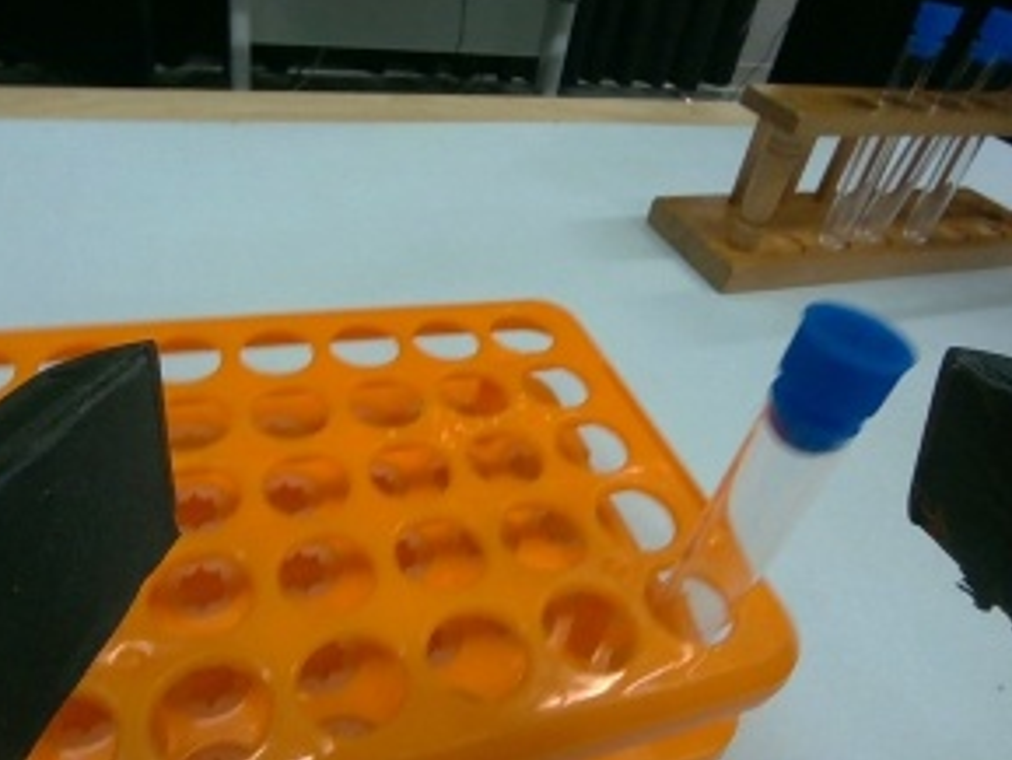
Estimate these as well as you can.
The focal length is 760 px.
camera-nearest of the wooden rack and the blue cap at column 849, row 358 = the blue cap
the blue cap at column 849, row 358 major axis length = 23 millimeters
